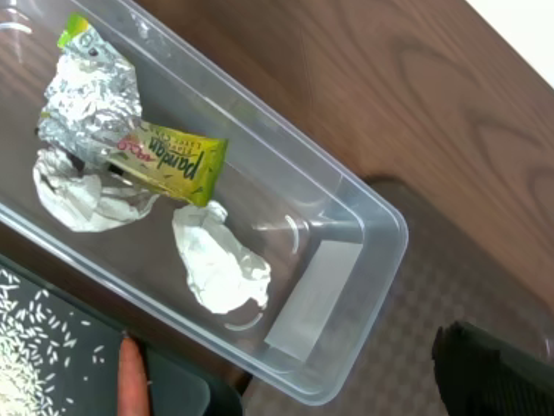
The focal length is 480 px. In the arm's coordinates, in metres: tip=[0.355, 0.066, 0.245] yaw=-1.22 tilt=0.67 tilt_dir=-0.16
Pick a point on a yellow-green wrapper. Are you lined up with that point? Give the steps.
Yellow-green wrapper: at (171, 158)
Spot straight below the gripper: (75, 268)
Offset right in the image ≈ 0.055 m
Offset up in the image ≈ 0.076 m
Image right, in the arm's axes = (cos(yaw), sin(yaw)) = (cos(-1.22), sin(-1.22)) = (0.344, -0.939)
Image up, in the arm's axes = (-sin(yaw), cos(yaw)) = (0.939, 0.344)
Move = offset right × image right + offset up × image up = 0.055 × (0.344, -0.939) + 0.076 × (0.939, 0.344) = (0.090, -0.026) m
Target = tip + move = (0.355, 0.066) + (0.090, -0.026) = (0.445, 0.040) m
Distance to move = √(0.090² + (-0.026)²) = 0.094 m
Lined up (within 0.02 m)? 0.094 ≥ 0.02, so no
